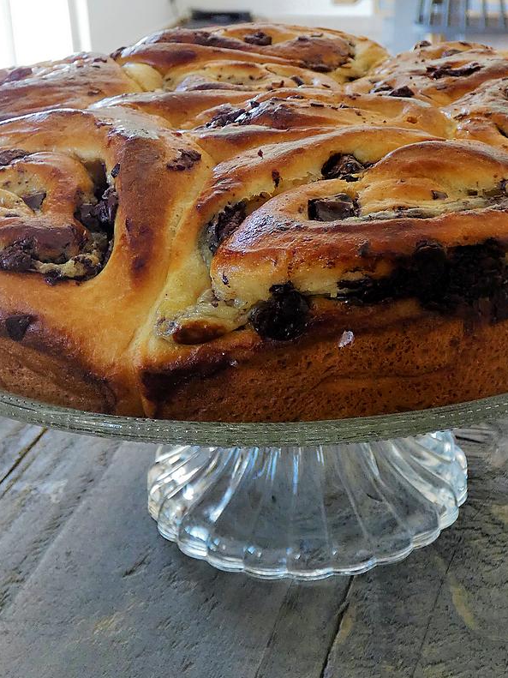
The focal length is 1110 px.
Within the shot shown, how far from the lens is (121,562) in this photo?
67 centimetres

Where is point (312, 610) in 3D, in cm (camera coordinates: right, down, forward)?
(3, 15, 62)

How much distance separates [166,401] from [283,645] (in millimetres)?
143

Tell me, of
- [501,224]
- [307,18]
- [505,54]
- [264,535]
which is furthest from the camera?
[307,18]

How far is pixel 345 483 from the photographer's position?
752 mm

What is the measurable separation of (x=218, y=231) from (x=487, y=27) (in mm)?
3019

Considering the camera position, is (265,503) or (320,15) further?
(320,15)

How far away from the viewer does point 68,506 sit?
0.73 metres

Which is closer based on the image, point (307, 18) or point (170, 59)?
point (170, 59)

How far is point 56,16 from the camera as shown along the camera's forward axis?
444cm

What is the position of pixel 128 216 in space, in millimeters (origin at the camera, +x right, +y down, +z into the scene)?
(-68, -67, 606)

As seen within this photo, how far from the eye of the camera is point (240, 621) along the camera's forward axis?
0.62m

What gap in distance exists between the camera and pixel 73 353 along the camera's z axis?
23.2 inches

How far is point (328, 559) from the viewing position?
2.19ft

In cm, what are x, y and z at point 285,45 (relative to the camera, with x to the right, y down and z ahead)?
(3, -25, 93)

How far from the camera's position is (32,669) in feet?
1.92

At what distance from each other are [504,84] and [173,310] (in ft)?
1.12

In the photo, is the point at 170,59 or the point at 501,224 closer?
the point at 501,224

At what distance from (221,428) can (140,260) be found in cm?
11

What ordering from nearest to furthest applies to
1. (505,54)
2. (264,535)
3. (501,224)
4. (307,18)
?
(501,224) → (264,535) → (505,54) → (307,18)

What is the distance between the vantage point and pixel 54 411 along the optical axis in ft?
1.84

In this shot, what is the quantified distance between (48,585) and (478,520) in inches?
10.2

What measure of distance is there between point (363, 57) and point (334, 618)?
528 mm
